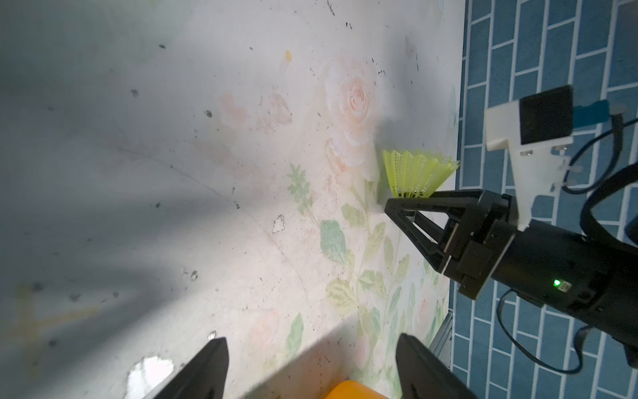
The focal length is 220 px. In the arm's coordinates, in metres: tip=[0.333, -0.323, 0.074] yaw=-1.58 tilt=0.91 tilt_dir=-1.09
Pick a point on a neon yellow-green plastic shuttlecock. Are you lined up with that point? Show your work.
Neon yellow-green plastic shuttlecock: pixel (417, 173)
Where the gripper would land if lowered straight down: (237, 296)
Gap right in the image ~ 0.159 m
Gap up in the image ~ 0.073 m
Image right, in the arm's axes = (cos(yaw), sin(yaw)) = (cos(-1.58), sin(-1.58)) = (-0.009, -1.000)
Image up, in the arm's axes = (-sin(yaw), cos(yaw)) = (1.000, -0.009)
Move = gap right * image right + gap up * image up = 0.159 * (-0.009, -1.000) + 0.073 * (1.000, -0.009) = (0.072, -0.160) m
Target = tip + move = (0.333, -0.323) + (0.072, -0.160) = (0.405, -0.483) m
Distance to move = sqrt(0.072**2 + (-0.160)**2) = 0.175 m
Lined up (within 0.02 m)? 0.175 >= 0.02, so no
